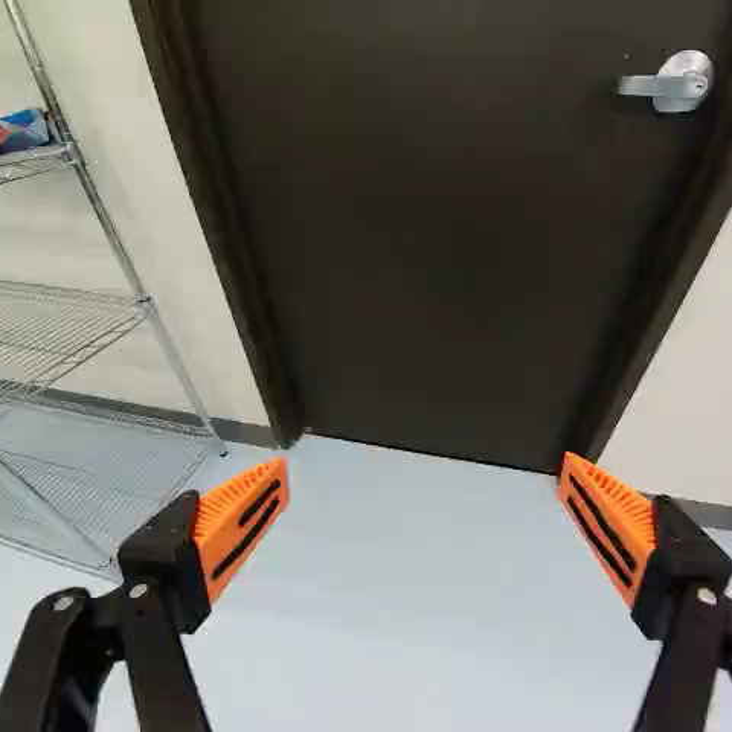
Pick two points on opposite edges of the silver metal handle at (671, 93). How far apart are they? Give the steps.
Physical size ≈ 6.3 cm
Edge pixels: (661, 69), (679, 111)
Size in pixels = √((679 - 661)² + (111 - 69)²) = 46 px
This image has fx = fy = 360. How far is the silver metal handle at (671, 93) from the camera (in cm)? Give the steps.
Depth = focal length · physical size / size in pixels = 360 · 6.3 / 46 = 49.3 cm
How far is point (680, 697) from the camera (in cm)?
7.9
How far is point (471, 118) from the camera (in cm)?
58.3
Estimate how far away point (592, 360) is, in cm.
81.5
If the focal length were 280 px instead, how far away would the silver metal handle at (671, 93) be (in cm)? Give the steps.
Depth = focal length · physical size / size in pixels = 280 · 6.3 / 46 = 38.3 cm
